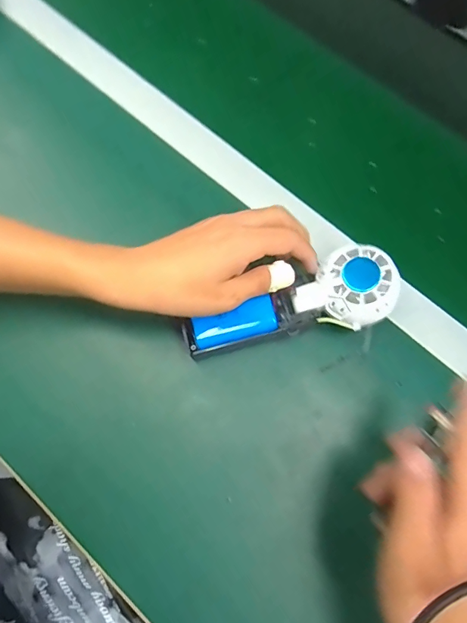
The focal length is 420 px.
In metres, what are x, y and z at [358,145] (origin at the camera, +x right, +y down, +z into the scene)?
(0.141, -0.188, 0.470)

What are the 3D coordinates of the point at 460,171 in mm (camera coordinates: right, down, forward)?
(259, -160, 474)

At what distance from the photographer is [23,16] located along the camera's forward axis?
450mm

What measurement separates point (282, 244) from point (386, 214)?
0.245m

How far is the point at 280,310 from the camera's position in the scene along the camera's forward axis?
1.132 feet

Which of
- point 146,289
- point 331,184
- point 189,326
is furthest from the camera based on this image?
point 331,184

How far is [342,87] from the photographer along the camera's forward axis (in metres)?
0.455

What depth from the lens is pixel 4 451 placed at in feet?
1.424

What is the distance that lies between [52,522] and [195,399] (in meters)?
0.201

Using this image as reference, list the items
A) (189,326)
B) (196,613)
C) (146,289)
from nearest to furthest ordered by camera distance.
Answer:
(146,289) < (189,326) < (196,613)

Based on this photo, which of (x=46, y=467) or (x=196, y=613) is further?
(x=46, y=467)

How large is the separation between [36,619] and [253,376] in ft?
0.887

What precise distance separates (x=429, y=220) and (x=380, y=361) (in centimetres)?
22.5

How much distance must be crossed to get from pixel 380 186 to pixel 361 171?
0.030 m

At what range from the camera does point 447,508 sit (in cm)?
22.6

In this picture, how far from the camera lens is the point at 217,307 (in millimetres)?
305

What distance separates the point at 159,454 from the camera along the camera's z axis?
0.464 metres

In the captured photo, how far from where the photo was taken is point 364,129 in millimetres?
467

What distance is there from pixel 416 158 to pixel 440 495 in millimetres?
385

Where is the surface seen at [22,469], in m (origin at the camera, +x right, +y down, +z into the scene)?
(-0.222, 0.167, 0.438)

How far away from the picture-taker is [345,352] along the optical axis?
0.353 meters

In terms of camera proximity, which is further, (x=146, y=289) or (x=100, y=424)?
(x=100, y=424)

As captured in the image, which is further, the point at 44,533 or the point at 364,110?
the point at 364,110
